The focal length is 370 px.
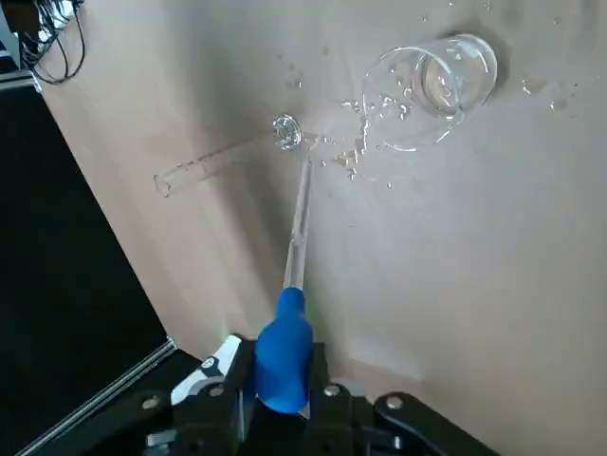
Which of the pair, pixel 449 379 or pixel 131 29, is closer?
pixel 449 379

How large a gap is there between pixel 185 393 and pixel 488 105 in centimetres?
94.5

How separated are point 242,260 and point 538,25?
0.713m

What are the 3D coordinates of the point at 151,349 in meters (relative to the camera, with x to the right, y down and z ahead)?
(-0.669, 0.521, 1.593)

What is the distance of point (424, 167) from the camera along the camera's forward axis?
1.559 feet

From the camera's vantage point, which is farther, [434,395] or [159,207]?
[159,207]

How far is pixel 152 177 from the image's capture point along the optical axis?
1.005 metres

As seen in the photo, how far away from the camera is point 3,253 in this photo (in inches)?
48.01

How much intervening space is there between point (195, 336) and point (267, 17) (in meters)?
1.169

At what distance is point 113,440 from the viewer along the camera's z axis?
0.089 m

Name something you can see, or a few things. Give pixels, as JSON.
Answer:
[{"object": "pipette", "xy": [296, 229]}]

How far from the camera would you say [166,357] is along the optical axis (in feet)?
5.274

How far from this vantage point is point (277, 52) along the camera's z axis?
544 millimetres

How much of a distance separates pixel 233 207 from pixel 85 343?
1029 millimetres

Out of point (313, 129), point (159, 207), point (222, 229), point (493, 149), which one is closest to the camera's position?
point (493, 149)

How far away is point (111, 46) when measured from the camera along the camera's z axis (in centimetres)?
83.9

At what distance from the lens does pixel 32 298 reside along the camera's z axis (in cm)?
127.7

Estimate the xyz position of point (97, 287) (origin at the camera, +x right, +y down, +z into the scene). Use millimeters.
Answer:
(-811, 226, 1427)
